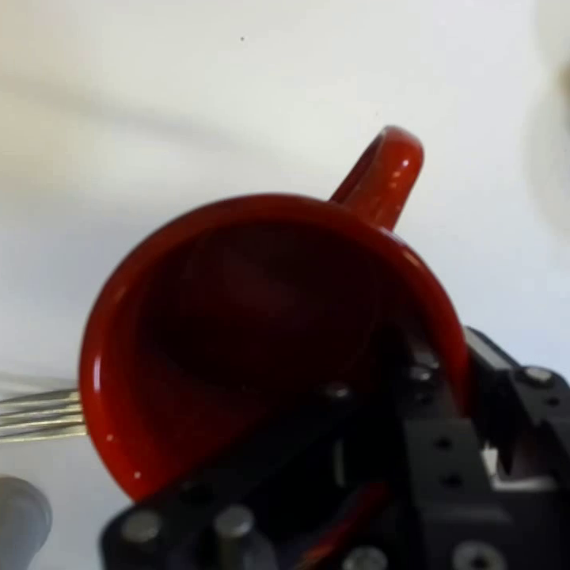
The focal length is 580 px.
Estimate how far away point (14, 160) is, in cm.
26.6
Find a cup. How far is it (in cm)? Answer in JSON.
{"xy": [250, 298], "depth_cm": 18.4}
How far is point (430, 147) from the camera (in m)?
0.31
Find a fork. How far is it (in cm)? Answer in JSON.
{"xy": [39, 416], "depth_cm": 28.3}
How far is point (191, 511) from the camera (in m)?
0.09
